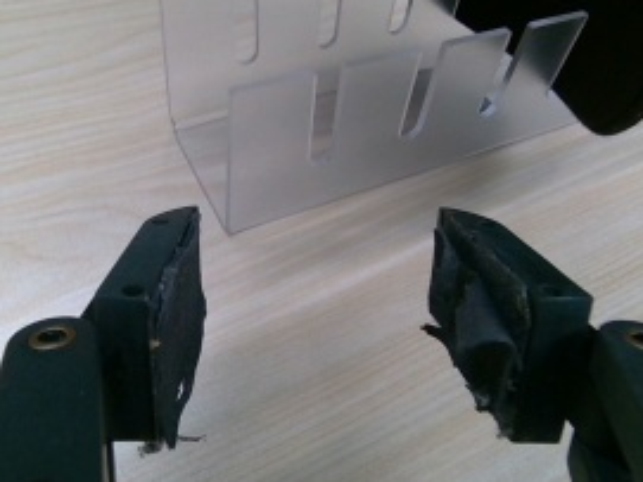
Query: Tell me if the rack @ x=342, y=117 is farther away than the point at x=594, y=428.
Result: yes
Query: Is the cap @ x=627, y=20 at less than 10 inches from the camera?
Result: yes
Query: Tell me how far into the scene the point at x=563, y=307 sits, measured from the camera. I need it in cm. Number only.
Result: 7.5
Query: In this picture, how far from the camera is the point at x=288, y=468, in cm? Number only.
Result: 15.4
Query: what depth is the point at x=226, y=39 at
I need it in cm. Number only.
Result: 19.9
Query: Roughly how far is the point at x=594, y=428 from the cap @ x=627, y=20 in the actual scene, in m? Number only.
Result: 0.155
